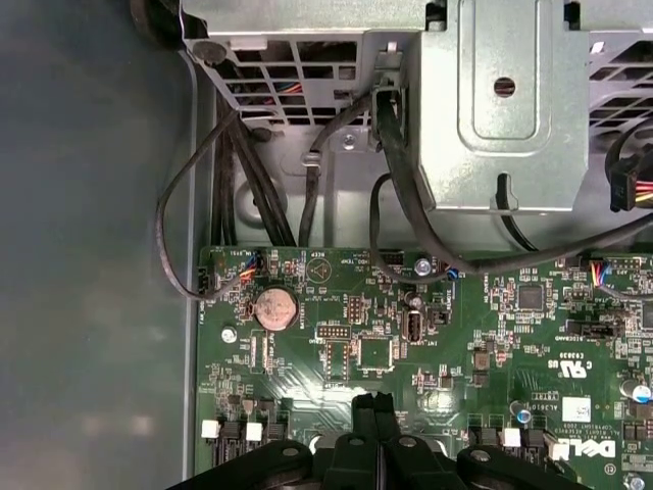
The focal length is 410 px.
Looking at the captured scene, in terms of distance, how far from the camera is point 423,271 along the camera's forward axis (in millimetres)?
196

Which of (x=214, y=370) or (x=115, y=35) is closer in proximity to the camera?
(x=115, y=35)

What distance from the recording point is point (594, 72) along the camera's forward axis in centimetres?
14.2

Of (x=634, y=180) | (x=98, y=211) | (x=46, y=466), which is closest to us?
(x=46, y=466)

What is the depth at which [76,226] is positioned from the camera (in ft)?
0.361

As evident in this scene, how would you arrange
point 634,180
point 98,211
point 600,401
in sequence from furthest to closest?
point 600,401, point 634,180, point 98,211

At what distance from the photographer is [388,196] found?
0.695 ft

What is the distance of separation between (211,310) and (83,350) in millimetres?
88

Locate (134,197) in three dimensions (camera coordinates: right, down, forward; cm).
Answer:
(-6.8, -2.0, 14.3)

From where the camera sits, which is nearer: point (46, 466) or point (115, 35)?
point (46, 466)

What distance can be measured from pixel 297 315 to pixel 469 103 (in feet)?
0.408

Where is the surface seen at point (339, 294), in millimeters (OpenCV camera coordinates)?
(7, 20, 198)

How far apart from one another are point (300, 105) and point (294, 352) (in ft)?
0.382

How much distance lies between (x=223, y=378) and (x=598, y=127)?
0.224m

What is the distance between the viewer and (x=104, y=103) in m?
0.122

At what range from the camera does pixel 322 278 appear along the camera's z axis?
199 mm

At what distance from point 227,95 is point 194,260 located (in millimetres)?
79

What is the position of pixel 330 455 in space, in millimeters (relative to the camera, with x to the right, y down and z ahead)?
(2, 55, 110)

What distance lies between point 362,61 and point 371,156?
0.248 ft

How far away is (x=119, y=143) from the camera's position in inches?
5.23

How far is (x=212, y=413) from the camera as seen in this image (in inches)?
7.87

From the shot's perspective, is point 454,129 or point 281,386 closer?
point 454,129

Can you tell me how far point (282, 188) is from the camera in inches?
8.61
